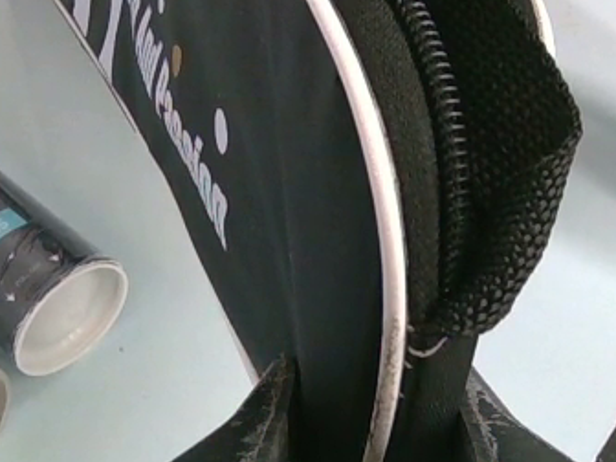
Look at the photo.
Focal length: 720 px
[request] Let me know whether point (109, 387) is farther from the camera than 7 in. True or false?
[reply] True.
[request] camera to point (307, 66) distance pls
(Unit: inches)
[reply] 4.4 in.
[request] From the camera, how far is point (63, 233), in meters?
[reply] 0.363 m.
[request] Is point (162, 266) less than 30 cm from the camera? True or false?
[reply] False.
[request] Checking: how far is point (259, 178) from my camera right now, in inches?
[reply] 5.3 in.
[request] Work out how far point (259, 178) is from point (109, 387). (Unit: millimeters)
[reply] 276 mm.
